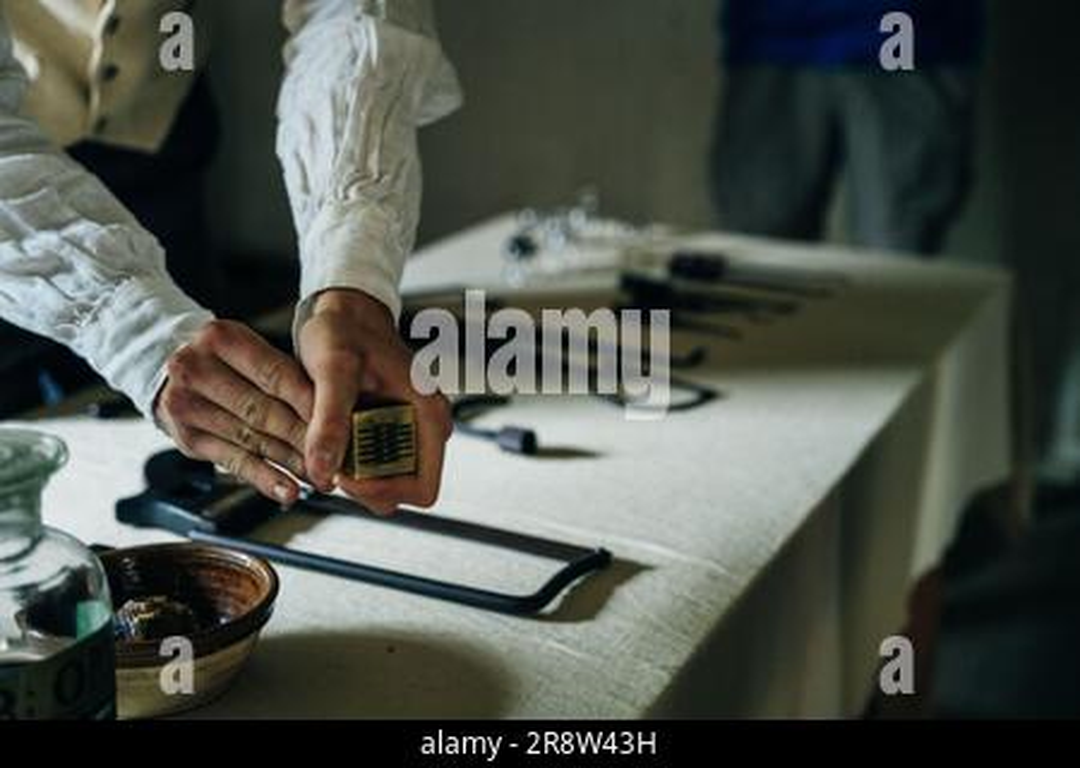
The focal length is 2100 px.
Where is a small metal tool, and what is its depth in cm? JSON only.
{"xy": [382, 442], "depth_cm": 117.6}
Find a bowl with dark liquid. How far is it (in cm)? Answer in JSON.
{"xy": [183, 622], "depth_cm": 117.4}
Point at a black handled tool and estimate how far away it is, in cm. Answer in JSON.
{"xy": [246, 510], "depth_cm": 135.6}
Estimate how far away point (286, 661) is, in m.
1.194
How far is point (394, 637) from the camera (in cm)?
122.3
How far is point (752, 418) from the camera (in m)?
1.615
